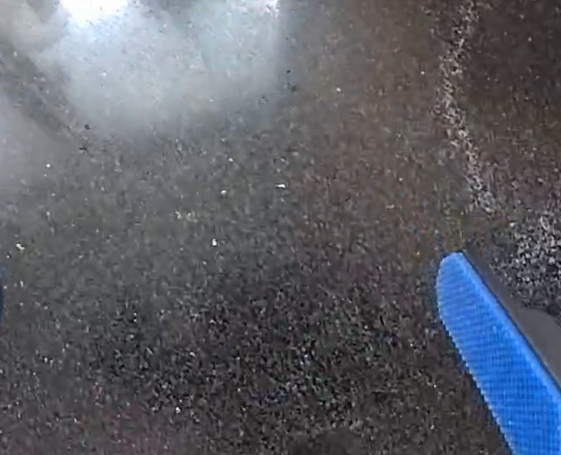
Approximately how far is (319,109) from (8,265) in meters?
0.109

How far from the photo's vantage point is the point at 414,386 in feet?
0.496

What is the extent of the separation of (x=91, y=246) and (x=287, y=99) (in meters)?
0.075

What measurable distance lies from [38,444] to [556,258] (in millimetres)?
170

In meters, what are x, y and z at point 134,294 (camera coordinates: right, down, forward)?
(-0.042, 0.021, 0.154)

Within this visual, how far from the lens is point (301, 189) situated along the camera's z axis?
0.159 meters

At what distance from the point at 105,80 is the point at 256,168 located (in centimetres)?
5.7

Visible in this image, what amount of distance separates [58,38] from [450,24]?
0.135 m

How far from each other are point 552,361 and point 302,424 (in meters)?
0.086

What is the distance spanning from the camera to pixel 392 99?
0.163 meters

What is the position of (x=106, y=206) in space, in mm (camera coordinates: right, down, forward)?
(-52, -5, 157)

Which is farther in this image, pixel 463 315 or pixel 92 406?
pixel 92 406

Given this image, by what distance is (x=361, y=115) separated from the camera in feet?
0.531

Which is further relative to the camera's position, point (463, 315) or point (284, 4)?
point (284, 4)

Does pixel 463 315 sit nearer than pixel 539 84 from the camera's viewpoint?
Yes

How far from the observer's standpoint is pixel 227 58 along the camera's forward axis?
16.4 cm

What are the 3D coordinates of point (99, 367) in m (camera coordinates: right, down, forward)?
(-0.052, 0.044, 0.151)

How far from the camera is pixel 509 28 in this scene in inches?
6.57

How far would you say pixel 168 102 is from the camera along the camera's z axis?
16.2 cm

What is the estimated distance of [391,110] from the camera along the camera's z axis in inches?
6.39

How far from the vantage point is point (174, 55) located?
16.4 cm
